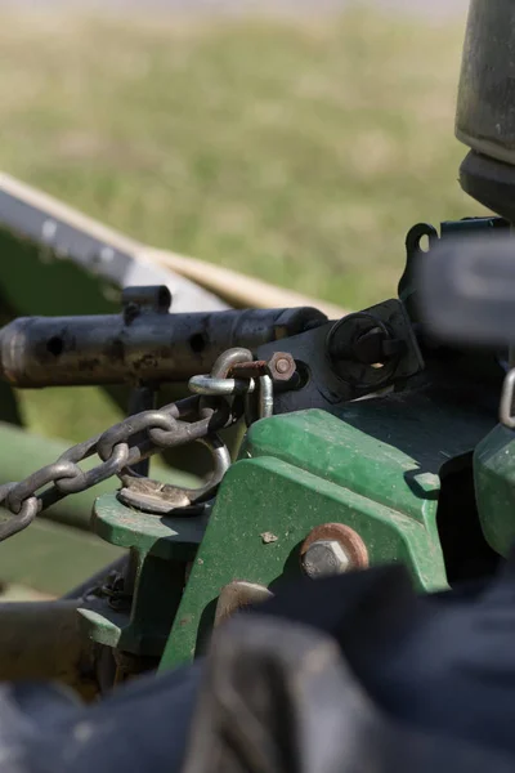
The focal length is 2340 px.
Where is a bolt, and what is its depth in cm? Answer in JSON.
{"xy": [325, 559], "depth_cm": 145.5}
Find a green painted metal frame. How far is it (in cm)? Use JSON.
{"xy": [326, 488], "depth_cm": 148.9}
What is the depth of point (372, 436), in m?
1.558
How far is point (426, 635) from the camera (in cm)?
113.6
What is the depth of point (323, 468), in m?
1.504
